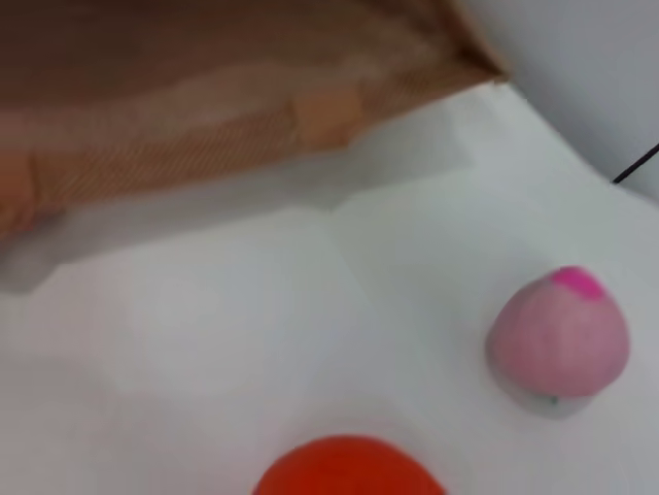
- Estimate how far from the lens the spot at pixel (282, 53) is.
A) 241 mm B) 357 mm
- B
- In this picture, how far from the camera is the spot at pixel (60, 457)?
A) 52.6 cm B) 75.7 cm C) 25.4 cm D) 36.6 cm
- C
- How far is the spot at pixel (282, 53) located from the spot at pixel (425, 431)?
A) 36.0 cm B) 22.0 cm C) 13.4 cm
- B
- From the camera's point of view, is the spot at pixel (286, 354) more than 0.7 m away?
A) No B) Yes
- A
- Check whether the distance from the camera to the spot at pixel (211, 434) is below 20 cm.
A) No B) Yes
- A
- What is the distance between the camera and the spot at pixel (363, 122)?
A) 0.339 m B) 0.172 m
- A
